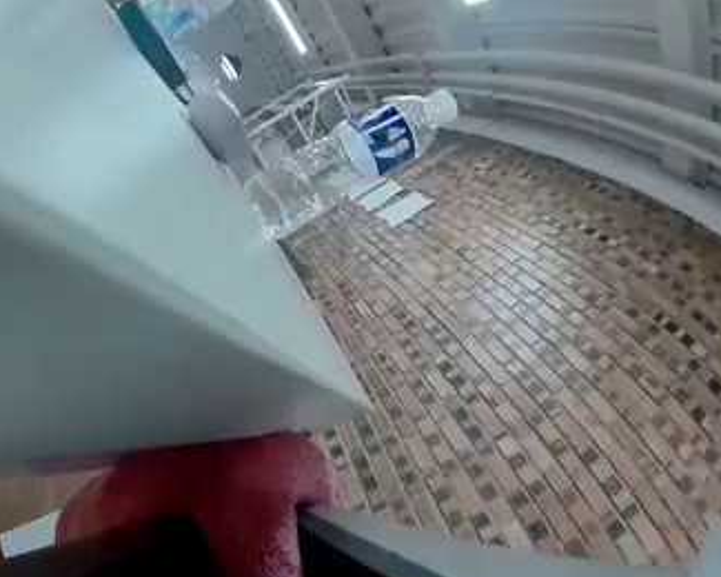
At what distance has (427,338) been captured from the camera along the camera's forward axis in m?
1.35

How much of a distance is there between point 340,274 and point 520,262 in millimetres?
870

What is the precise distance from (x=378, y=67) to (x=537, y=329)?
327.3 centimetres

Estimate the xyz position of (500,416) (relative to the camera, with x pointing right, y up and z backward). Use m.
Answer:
(0.456, -0.382, -1.037)

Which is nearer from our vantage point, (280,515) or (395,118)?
(280,515)

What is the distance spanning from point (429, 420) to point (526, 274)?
73.8 cm

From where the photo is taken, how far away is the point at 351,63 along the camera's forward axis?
11.919 feet

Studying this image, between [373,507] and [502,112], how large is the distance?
112.87 inches

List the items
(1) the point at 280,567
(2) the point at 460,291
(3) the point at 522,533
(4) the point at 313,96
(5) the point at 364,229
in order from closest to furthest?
(1) the point at 280,567 → (3) the point at 522,533 → (2) the point at 460,291 → (5) the point at 364,229 → (4) the point at 313,96

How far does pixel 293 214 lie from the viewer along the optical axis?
303mm

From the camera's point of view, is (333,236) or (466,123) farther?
(466,123)

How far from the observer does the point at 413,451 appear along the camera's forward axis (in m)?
1.03

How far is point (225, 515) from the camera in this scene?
0.07 metres

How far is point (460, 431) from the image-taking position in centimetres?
104.1

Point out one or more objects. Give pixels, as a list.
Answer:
- cloth [200,484]

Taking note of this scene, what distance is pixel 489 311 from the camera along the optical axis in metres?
1.35

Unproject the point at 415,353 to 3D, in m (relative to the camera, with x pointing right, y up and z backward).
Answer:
(0.217, -0.246, -1.314)

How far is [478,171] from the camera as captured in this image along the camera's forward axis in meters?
2.10
